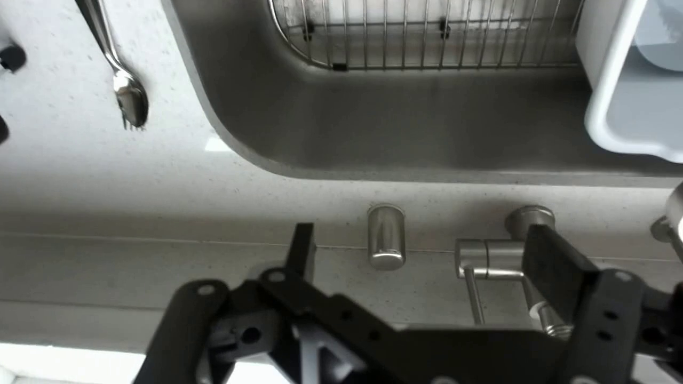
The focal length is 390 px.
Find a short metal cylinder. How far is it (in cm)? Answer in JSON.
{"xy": [385, 215], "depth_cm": 45.7}
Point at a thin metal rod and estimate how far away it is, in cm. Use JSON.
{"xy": [470, 281], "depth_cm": 39.7}
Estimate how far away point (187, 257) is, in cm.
53.7
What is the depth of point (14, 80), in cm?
38.5
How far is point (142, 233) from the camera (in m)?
0.555
